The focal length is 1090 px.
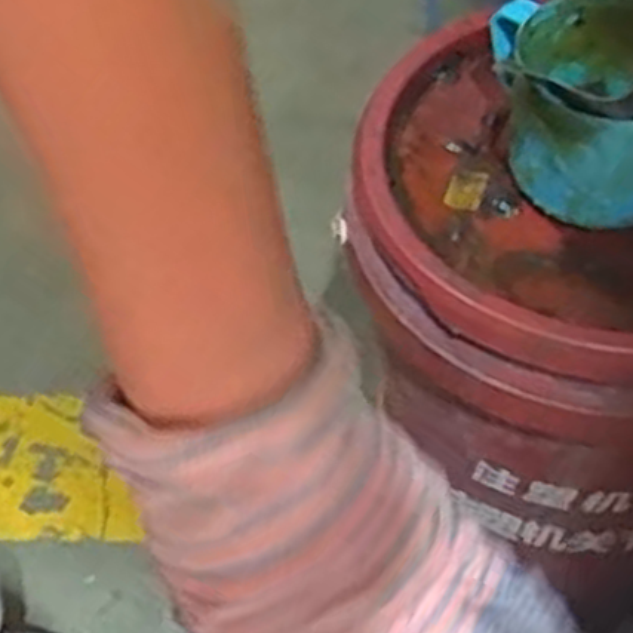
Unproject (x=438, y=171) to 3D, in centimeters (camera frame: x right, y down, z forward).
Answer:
(7.2, -8.5, 63.5)

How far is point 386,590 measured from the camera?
0.31 metres

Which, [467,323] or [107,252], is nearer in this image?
[107,252]

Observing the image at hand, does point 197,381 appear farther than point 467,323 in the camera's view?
No

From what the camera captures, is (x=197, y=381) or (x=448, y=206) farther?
(x=448, y=206)

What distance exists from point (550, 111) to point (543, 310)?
0.10 metres

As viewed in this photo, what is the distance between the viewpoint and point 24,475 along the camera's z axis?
925 mm

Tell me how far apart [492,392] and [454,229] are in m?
0.09

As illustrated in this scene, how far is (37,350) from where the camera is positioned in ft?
3.31

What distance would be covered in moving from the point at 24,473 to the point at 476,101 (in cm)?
49.8

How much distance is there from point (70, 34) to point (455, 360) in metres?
0.36

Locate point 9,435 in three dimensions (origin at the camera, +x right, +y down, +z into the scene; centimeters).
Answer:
(-25.9, 9.9, 94.6)

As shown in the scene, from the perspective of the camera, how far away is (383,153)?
63.5 cm

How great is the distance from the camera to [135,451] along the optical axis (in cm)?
29.8

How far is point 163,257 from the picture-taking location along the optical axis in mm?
282

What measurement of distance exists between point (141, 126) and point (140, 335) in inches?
2.19

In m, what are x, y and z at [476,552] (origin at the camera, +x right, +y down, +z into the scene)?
(0.049, 0.072, 0.339)

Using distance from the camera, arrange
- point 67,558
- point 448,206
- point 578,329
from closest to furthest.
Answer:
point 578,329 → point 448,206 → point 67,558

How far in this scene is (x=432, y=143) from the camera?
0.65 meters

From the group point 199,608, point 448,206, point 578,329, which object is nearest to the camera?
point 199,608

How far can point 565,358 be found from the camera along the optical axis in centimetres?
54.7

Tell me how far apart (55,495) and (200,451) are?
0.65 meters

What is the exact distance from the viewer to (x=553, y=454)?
0.61 metres
